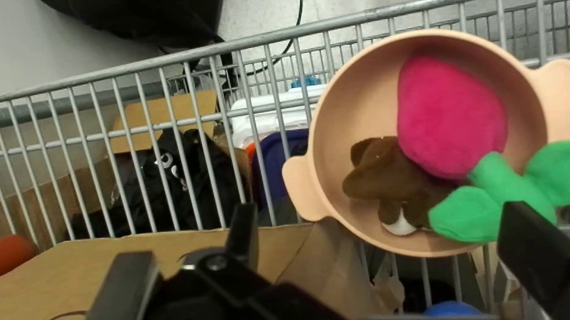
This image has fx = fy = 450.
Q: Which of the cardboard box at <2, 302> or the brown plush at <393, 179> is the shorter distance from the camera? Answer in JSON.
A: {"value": "brown plush"}
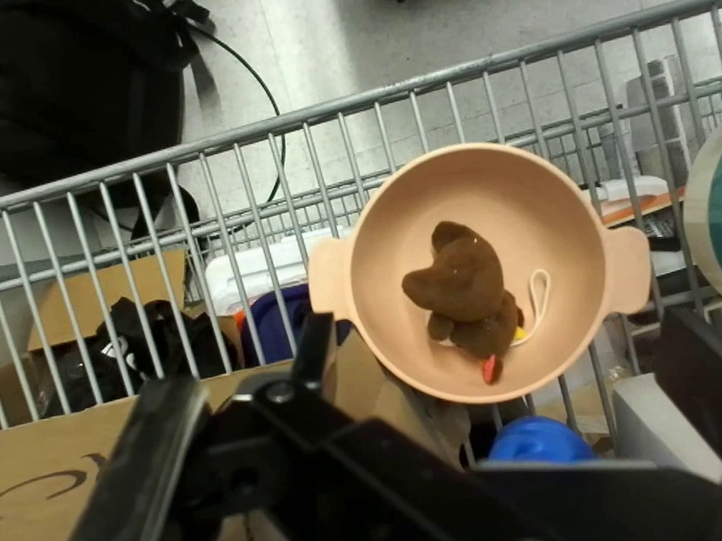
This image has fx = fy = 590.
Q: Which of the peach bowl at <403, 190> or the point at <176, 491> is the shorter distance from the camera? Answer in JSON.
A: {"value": "point at <176, 491>"}
